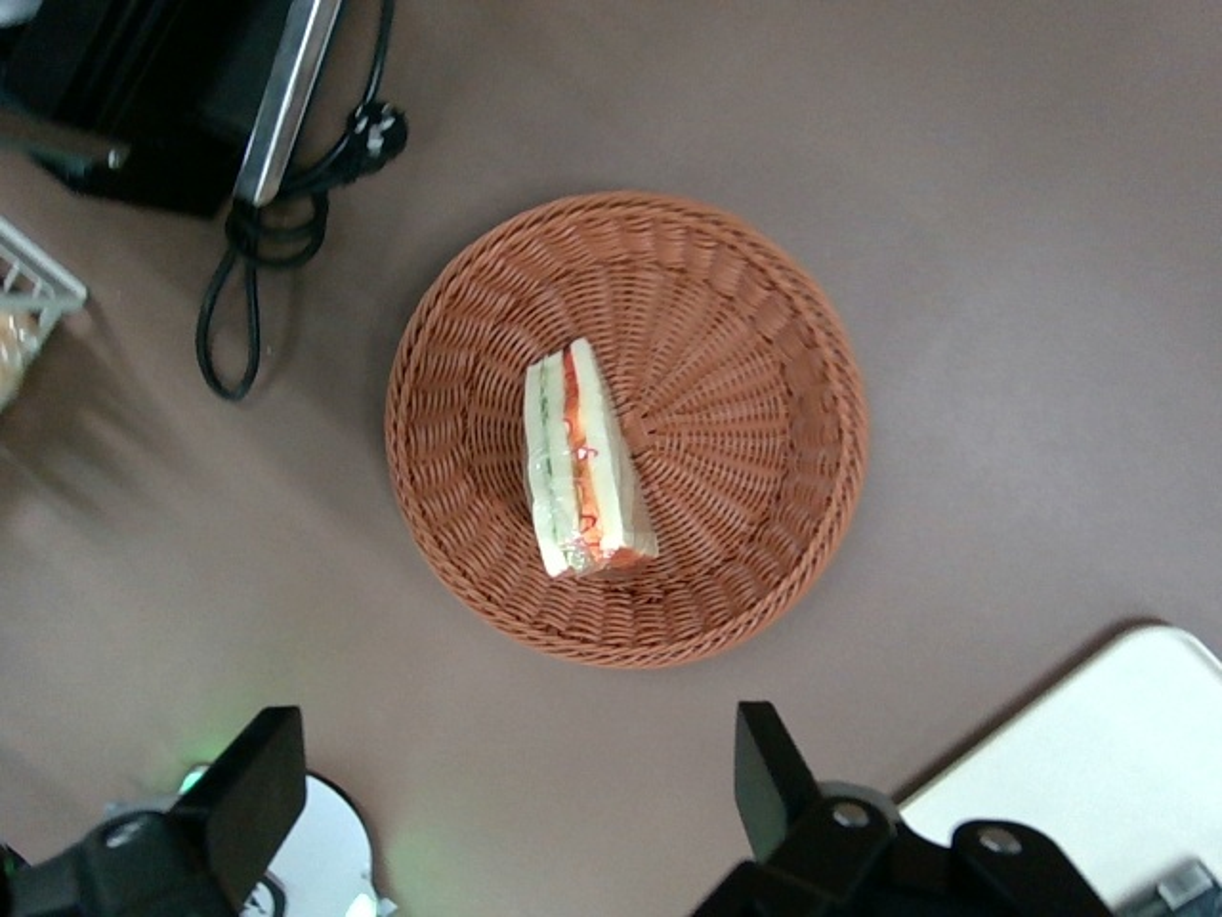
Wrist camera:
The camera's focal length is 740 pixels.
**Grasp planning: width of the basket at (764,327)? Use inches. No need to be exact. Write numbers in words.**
eleven inches

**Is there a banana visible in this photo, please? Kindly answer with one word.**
No

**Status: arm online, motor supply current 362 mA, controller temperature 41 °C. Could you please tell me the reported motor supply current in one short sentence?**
The reported motor supply current is 362 mA.

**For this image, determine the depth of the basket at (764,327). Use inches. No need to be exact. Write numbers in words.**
eighteen inches

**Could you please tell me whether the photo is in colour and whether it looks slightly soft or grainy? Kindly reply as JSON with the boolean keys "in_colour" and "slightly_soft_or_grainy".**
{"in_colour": true, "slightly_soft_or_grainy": true}

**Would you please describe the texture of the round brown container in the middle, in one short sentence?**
It has a woven, wicker-like texture with strands radiating from the centre.

